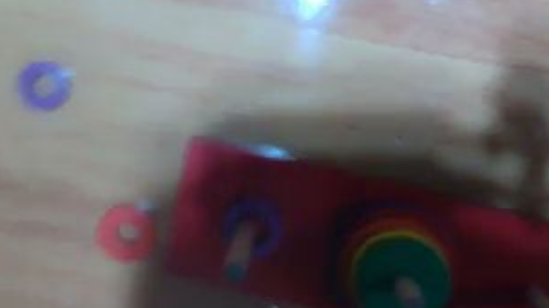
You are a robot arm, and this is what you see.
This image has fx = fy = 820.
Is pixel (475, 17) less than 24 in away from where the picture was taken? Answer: Yes.
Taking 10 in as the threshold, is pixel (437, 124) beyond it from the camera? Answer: Yes.
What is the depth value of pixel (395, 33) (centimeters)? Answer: Around 37.0 cm.
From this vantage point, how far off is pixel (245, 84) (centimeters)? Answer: Around 37.6 cm.
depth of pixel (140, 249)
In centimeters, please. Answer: Around 38.7 cm.
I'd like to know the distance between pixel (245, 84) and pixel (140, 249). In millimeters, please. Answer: Around 93 mm.
